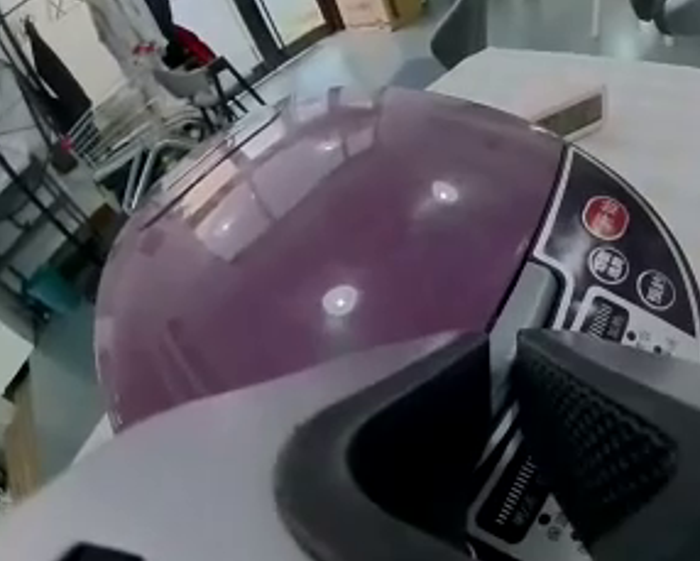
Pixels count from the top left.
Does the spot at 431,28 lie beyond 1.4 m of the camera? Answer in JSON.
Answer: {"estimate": true}
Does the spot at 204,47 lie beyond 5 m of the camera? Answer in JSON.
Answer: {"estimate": false}
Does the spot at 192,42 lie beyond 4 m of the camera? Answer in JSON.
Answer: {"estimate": false}
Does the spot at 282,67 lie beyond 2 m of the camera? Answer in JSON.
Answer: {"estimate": true}
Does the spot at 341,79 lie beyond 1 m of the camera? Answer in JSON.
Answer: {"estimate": true}
